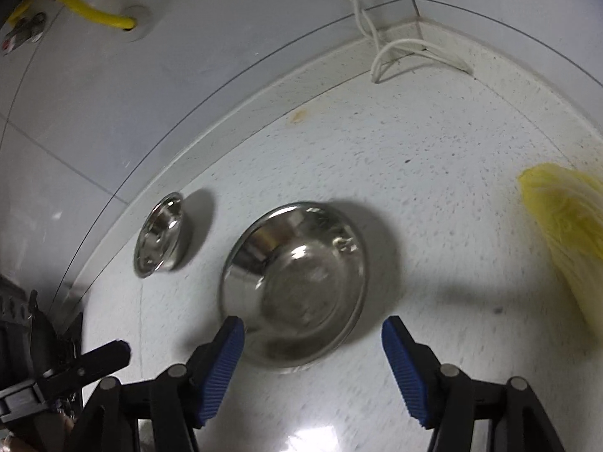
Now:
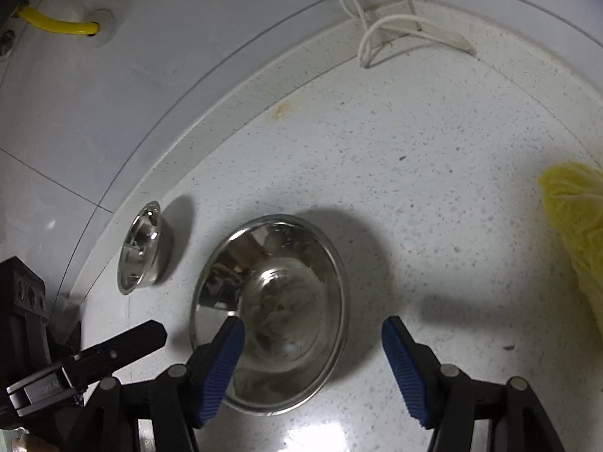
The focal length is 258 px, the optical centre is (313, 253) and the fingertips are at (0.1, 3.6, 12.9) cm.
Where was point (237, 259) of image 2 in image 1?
[267, 239]
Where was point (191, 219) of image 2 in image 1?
[211, 209]
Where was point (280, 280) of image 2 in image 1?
[302, 259]
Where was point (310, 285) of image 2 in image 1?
[330, 262]
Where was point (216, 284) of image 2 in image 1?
[245, 260]
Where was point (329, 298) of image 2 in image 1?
[346, 272]
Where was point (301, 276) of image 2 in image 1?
[323, 255]
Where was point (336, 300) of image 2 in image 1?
[353, 273]
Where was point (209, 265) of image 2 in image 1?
[238, 244]
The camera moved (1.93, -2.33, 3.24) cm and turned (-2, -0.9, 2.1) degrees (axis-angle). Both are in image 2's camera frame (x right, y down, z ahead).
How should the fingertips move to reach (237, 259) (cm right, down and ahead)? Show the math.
In image 1: (267, 239)
Lens distortion: too large to triangulate
Estimated depth ≈ 19.3 cm
Right of the camera = (x - centre x) × depth / focal length = (237 - 313) × 19.3 / 258 = -5.7 cm
Down from the camera = (y - centre y) × depth / focal length = (259 - 253) × 19.3 / 258 = 0.4 cm
From the fingertips = (right, down, depth) - fingertips = (-5.7, 0.4, 19.3) - (0.1, 3.6, 12.9) = (-5.8, -3.2, 6.4) cm
Is that point where the fingertips would close? no
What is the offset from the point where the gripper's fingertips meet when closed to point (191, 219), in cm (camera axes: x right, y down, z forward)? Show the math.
In image 1: (211, 209)
Lens distortion: too large to triangulate
Estimated depth ≈ 30.3 cm
Right of the camera ≈ -15.7 cm
Down from the camera ≈ -4.4 cm
From the fingertips = (right, down, depth) - fingertips = (-15.7, -4.4, 30.3) - (0.1, 3.6, 12.9) = (-15.8, -8.0, 17.4) cm
Is that point where the fingertips would close? no
